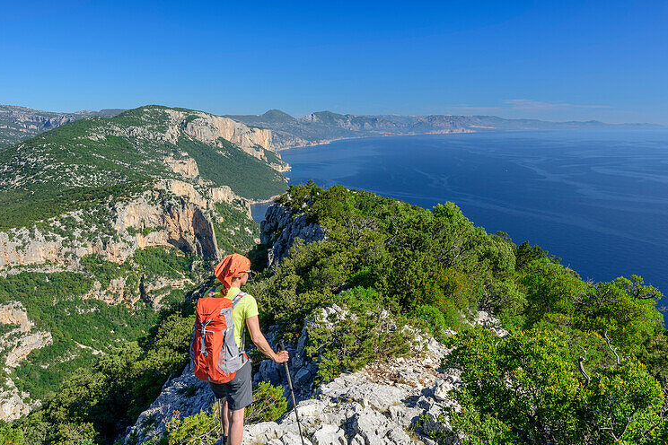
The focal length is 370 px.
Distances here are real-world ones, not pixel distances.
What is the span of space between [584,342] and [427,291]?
7828 millimetres

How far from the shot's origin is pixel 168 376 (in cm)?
3192

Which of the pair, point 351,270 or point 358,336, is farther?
point 351,270

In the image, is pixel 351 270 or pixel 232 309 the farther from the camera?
pixel 351 270

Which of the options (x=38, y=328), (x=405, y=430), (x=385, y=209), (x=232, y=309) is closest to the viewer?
(x=232, y=309)

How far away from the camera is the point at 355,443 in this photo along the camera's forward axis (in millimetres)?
10519

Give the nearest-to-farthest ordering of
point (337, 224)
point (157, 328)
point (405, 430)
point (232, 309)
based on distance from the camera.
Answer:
point (232, 309)
point (405, 430)
point (337, 224)
point (157, 328)

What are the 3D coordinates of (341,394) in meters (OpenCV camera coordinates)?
(0.34, 6.31, 13.11)

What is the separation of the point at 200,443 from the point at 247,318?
26.3 ft

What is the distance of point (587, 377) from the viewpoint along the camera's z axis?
7164mm

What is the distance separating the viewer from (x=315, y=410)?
465 inches

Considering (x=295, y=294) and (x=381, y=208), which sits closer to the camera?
(x=295, y=294)

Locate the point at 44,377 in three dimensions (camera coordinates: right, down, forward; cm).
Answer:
(-5600, 3077, 7456)

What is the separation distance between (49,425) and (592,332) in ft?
151

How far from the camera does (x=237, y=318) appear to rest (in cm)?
683

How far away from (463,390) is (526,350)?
5.31 ft

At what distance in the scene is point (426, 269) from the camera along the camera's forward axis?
73.6 ft

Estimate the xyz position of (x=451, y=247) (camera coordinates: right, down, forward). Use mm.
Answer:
(9228, 2095, 28429)

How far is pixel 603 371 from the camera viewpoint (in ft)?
31.4

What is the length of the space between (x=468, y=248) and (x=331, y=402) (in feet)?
73.6

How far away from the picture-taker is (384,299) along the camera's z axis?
2042 cm

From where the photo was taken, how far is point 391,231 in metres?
38.5

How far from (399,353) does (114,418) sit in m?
34.1
